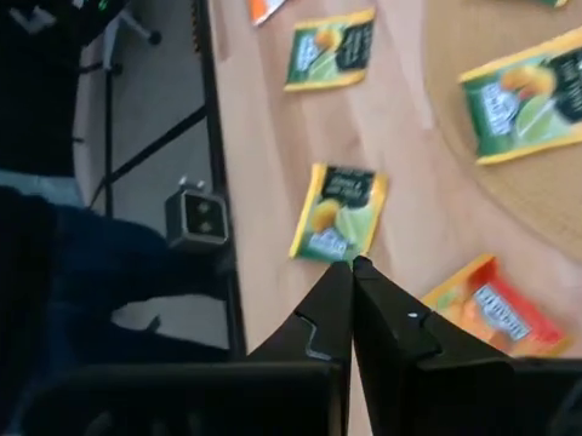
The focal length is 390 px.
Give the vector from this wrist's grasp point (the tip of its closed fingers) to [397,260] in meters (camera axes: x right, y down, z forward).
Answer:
(0.052, 0.011, 0.151)

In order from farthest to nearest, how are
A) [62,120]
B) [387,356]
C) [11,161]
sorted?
[62,120] → [11,161] → [387,356]

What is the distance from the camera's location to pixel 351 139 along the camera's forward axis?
0.30 m

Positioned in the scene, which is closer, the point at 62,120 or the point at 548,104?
the point at 548,104

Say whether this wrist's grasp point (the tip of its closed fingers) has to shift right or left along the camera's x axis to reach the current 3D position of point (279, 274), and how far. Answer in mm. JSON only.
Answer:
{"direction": "left", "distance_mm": 27}

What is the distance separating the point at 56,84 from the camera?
2533 millimetres

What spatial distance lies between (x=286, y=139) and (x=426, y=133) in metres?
0.13

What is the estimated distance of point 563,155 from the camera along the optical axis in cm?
20.8

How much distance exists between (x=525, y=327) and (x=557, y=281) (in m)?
0.03

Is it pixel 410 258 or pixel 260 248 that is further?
pixel 260 248

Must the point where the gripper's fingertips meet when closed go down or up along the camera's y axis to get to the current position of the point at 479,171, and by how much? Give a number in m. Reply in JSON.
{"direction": "up", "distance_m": 0.046}

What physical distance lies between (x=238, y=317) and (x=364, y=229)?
13.9cm

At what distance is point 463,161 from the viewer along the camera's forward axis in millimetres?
243

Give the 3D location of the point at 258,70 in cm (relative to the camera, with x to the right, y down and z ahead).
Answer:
(-3.1, -14.4, 38.6)

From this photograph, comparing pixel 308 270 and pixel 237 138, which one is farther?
pixel 237 138

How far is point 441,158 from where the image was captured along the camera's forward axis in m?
0.25

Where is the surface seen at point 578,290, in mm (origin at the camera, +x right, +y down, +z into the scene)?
(149, 37, 193)

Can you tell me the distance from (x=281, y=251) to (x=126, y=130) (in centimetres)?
221.8

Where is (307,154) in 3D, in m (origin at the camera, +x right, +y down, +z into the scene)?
(0.014, -0.053, 0.327)

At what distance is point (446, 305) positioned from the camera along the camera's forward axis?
229mm

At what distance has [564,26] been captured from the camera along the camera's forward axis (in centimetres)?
21.9

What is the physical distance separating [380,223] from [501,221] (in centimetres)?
7.9

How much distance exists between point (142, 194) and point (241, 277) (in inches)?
72.37

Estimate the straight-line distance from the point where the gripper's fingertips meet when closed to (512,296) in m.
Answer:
0.14

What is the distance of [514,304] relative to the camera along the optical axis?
8.06 inches

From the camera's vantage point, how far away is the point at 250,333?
0.33 meters

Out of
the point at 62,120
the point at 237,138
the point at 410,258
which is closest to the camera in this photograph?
the point at 410,258
